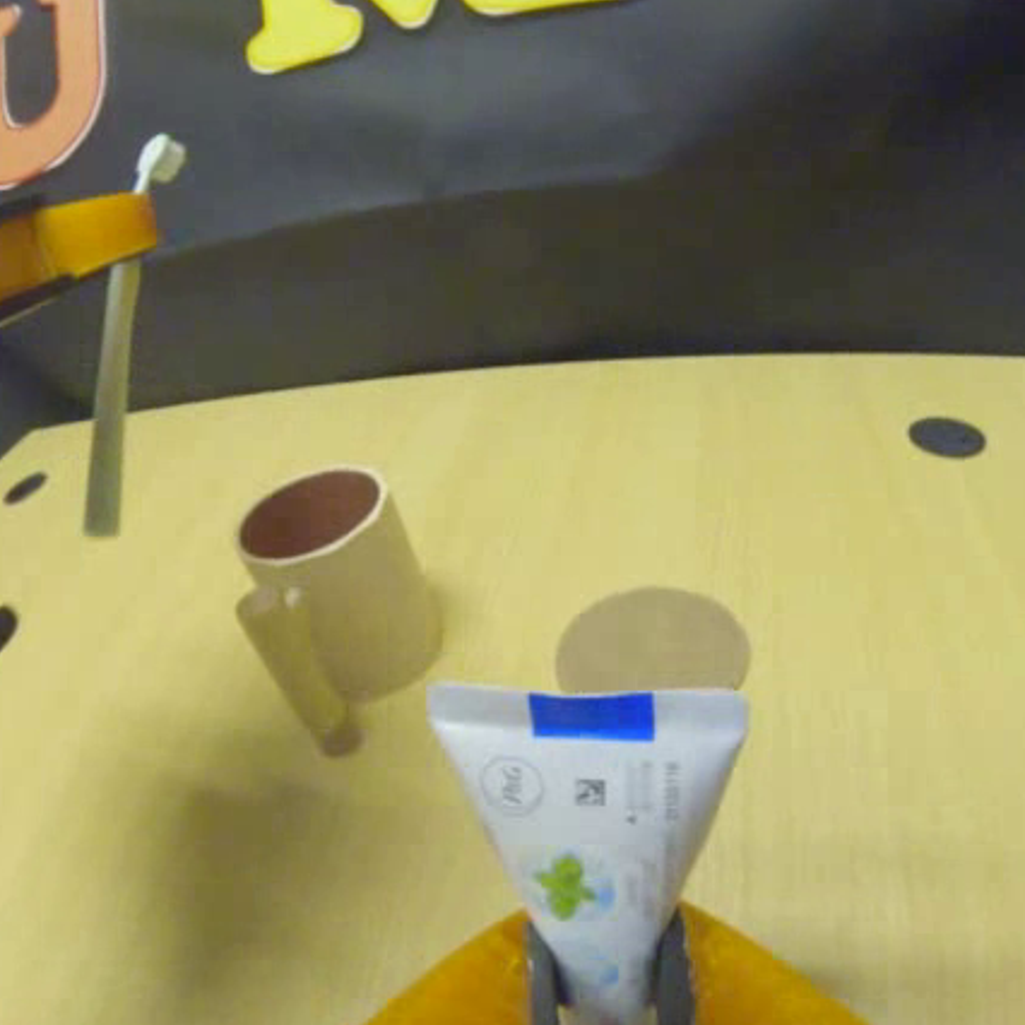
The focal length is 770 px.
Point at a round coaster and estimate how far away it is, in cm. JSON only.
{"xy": [655, 636], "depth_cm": 36.4}
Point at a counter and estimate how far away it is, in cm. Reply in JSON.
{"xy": [1006, 771], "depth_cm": 28.5}
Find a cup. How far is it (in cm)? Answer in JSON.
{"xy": [342, 576], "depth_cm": 29.9}
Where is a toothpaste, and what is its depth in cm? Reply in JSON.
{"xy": [585, 831], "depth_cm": 11.4}
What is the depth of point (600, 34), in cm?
42.7
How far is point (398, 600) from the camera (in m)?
0.329
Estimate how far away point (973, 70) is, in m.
0.389
